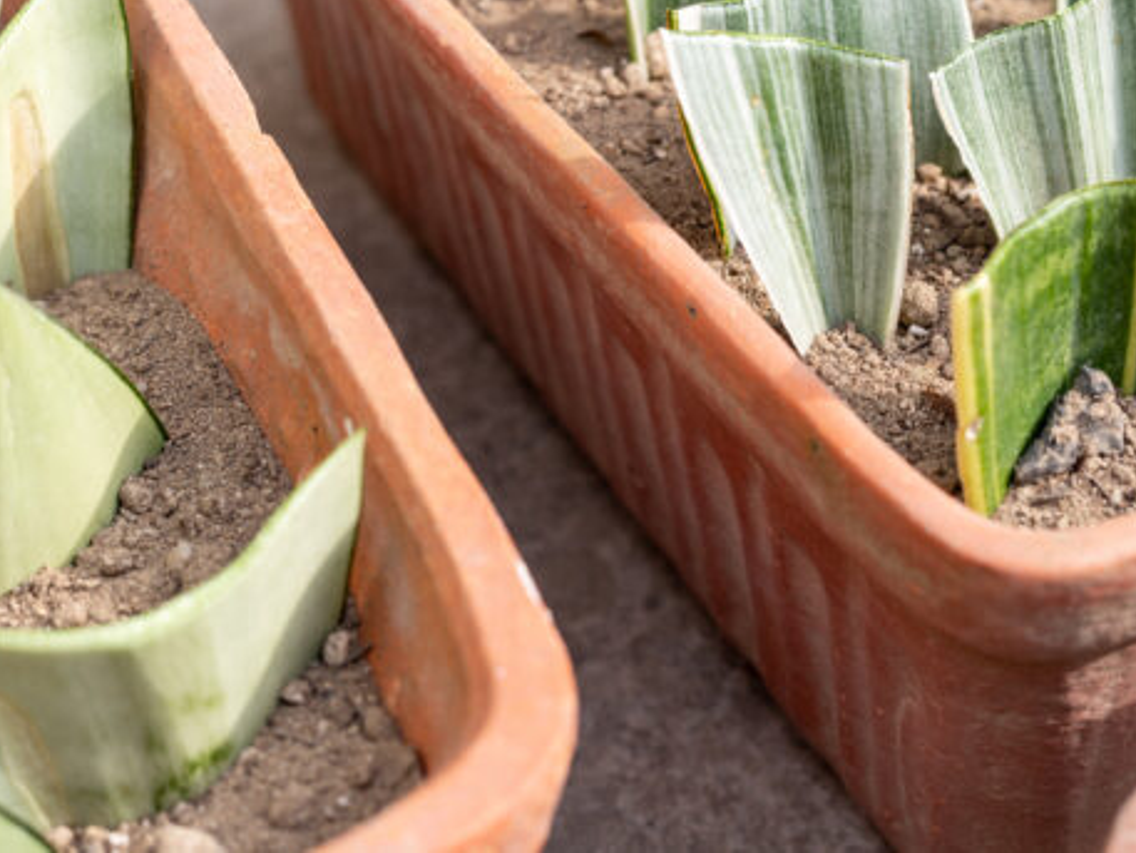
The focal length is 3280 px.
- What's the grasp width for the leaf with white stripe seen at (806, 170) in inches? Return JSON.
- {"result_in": 1.8}
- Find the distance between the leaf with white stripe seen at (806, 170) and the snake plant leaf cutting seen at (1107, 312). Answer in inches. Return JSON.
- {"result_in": 2.8}
